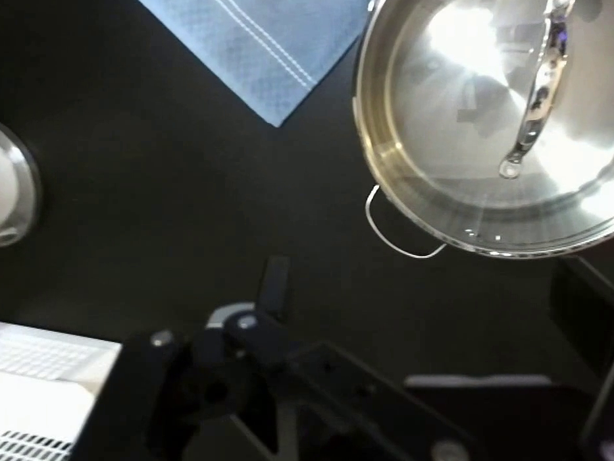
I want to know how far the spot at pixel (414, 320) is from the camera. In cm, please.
52.8 centimetres
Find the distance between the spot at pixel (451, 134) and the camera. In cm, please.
46.4 centimetres
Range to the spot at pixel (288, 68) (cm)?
48.1 centimetres
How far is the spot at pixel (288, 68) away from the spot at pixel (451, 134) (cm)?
17.3 centimetres
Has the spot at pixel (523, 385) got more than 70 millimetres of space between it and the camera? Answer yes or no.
yes
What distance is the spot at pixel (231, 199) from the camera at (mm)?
542 millimetres
